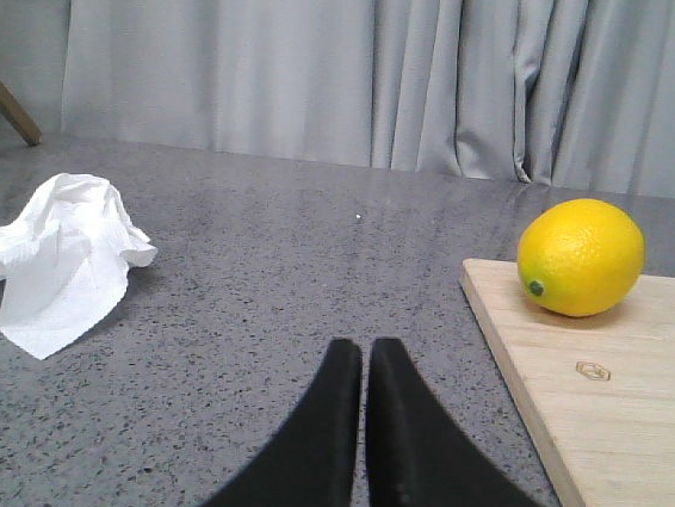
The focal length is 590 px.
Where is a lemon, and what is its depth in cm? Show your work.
Pixel: (578, 257)
Edge pixels: (518, 257), (644, 257)
Size in pixels = 644 - 518 = 126 px
Real size ≈ 7.1 cm
Distance from the camera = focal length × real size / size in pixels = 590 × 7.1 / 126 = 33.2 cm
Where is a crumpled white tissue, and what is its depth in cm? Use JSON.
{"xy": [59, 259], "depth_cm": 34.2}
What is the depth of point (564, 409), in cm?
26.7
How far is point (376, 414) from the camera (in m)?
0.094
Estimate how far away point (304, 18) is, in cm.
69.1
